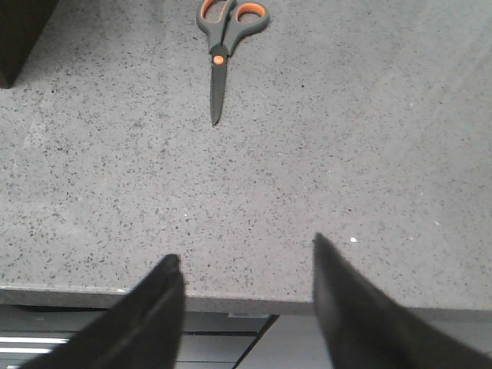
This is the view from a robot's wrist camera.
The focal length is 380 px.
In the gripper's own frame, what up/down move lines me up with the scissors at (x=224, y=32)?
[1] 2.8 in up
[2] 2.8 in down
1
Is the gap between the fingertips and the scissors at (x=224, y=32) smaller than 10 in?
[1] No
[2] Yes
1
